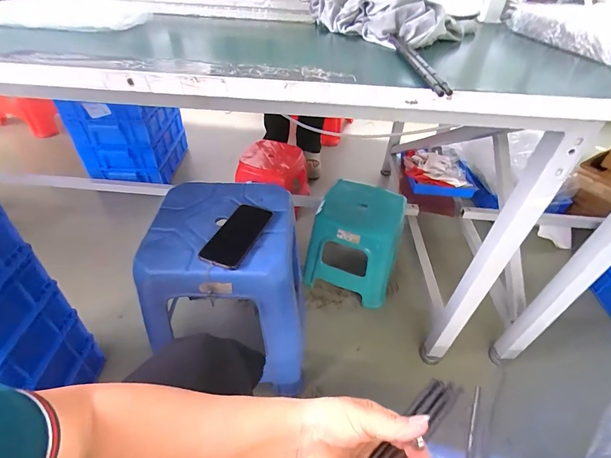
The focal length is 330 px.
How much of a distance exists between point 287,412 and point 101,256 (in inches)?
54.98

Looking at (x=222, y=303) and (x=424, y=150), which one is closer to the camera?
(x=222, y=303)

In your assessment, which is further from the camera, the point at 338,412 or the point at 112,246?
the point at 112,246

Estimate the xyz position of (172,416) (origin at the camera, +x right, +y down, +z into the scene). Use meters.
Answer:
(-0.124, 0.174, 0.304)

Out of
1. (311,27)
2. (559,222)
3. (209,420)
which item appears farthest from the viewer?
(559,222)

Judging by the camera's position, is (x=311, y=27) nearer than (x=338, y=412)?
No

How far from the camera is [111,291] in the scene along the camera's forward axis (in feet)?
4.603

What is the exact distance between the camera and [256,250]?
602 mm

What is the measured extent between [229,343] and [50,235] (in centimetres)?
132.7

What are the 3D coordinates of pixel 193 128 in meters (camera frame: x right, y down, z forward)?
(-0.617, -0.554, 1.811)

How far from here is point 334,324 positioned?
0.934 m

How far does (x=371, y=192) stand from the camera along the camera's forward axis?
3.175ft

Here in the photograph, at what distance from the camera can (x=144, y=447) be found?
0.284 m

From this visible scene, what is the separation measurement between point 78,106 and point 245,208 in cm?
93.7

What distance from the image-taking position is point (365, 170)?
1.931 m

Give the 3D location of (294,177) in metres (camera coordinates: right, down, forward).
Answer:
(-0.044, -0.210, 1.330)

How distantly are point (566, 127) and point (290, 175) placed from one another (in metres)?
0.959

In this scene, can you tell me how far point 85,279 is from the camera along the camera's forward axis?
1.383 meters

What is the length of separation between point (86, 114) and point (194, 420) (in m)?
1.283

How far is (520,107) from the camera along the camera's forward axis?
0.324 m

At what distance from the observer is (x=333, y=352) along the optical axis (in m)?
0.897

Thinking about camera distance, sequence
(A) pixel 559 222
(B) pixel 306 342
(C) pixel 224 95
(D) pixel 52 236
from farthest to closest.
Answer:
(D) pixel 52 236, (A) pixel 559 222, (B) pixel 306 342, (C) pixel 224 95

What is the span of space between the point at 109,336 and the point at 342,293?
2.354ft
